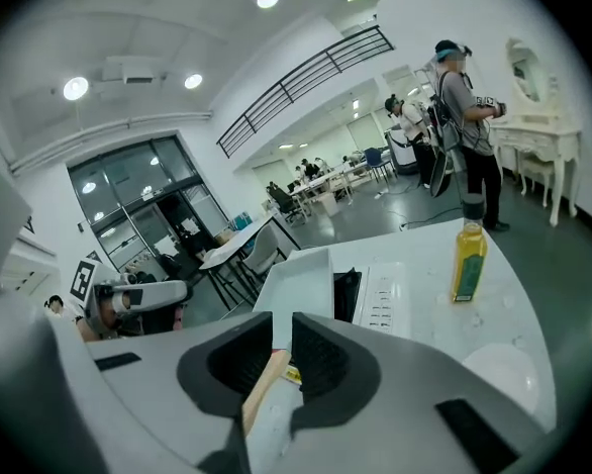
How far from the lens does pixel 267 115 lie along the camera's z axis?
2.985 metres

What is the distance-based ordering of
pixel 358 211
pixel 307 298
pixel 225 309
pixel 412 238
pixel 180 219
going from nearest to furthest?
pixel 307 298 < pixel 412 238 < pixel 225 309 < pixel 358 211 < pixel 180 219

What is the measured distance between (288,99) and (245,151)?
5.448 feet

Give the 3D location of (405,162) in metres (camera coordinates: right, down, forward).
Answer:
(2.004, -1.349, 2.321)

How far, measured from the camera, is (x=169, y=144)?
9.204ft

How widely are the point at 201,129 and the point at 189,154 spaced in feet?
2.883

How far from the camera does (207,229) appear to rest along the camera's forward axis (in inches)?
135.01

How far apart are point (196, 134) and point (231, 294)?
162.37 inches

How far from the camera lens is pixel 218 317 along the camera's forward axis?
1.739 meters

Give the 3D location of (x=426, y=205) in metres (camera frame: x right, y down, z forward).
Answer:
(1.625, -0.385, 1.577)

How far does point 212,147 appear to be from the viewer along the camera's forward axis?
11.556ft

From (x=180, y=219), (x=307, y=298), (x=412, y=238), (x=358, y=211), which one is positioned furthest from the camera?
(x=180, y=219)

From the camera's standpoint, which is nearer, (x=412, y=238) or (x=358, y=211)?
(x=412, y=238)

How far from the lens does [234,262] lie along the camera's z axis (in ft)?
4.845

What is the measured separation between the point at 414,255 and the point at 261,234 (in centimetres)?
119.7

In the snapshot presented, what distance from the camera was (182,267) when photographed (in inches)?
114.13

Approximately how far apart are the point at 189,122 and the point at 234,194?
2408 mm

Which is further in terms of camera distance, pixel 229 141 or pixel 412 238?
pixel 229 141

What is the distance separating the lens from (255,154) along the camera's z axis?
3.667 m

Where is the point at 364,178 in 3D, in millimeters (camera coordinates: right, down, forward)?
(1639, -1396, 3400)

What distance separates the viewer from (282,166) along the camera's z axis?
4707mm

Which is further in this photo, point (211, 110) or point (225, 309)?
point (211, 110)

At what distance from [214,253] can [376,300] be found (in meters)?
1.864
